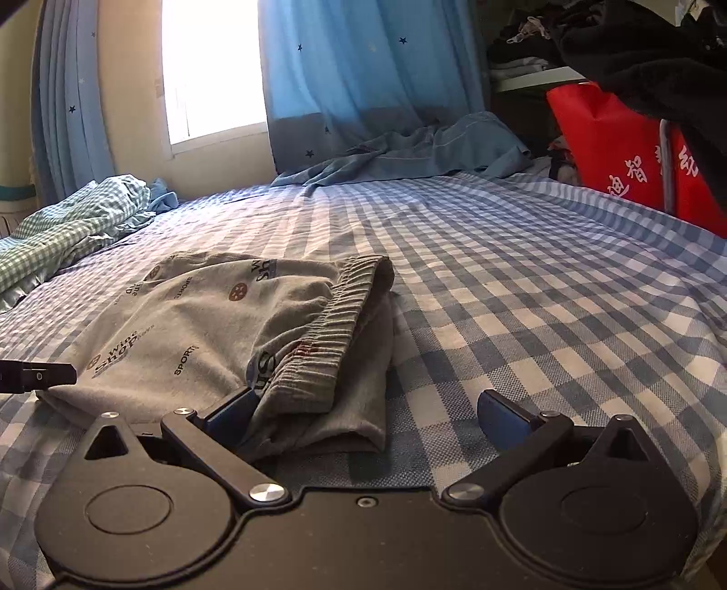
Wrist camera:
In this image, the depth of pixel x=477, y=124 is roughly 103.4 centimeters.
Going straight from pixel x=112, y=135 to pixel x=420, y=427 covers 177.1 centimeters.
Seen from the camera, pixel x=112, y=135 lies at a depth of 108.1 centimeters.
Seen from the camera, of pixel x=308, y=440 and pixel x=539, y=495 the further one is pixel x=308, y=440.
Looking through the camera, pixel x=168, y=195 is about 114.4 centimeters away.
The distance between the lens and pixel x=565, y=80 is 73.8 centimeters.
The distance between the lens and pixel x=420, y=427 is 14.3 centimeters.
